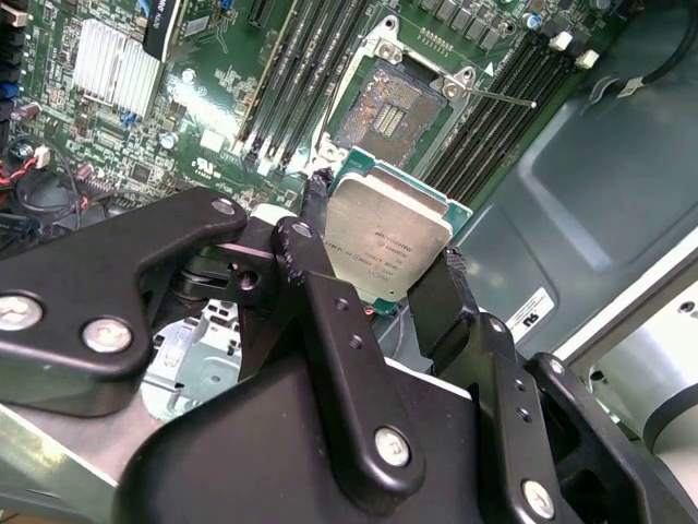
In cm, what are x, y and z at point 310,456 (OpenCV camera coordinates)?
(-0.6, 2.9, 6.4)

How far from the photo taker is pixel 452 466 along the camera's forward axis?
0.252 feet

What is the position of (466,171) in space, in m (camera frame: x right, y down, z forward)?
(0.081, -0.060, 0.295)

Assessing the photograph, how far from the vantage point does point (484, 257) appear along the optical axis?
0.28 metres

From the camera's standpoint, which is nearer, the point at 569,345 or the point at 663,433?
the point at 569,345

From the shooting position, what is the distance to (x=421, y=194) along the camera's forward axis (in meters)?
0.15

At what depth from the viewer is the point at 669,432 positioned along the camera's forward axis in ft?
1.02

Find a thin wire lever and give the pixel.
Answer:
(498, 97)

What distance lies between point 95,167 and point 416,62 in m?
0.23

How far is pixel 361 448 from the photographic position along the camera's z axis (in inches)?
2.41

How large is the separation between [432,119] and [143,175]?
0.20 m

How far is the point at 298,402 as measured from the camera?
72 millimetres

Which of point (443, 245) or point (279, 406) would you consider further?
point (443, 245)

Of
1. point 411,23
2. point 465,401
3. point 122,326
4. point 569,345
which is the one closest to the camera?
point 122,326

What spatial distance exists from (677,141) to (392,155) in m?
0.15

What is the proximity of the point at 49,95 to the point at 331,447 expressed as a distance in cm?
30.3

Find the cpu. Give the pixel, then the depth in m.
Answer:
(387, 242), 0.151 m

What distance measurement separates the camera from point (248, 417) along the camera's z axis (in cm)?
6.5

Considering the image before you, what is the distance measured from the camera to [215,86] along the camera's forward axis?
266 mm
